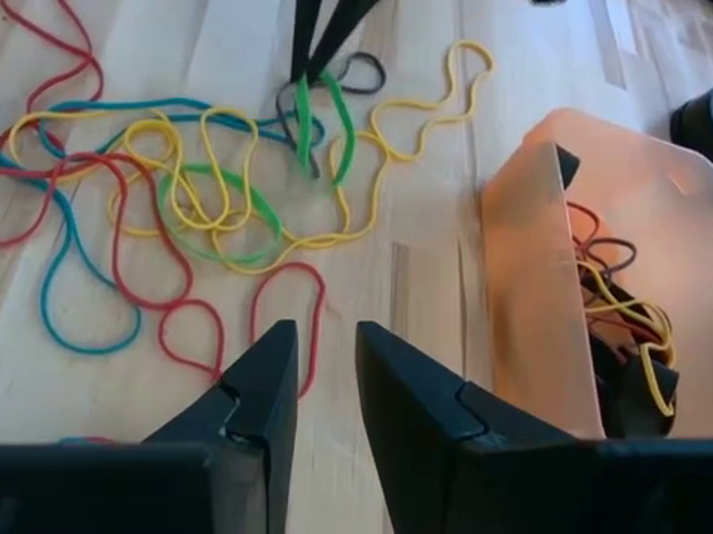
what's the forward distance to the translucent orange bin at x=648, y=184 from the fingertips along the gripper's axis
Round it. about 20 centimeters
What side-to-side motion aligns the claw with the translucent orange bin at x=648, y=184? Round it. 21 centimeters right
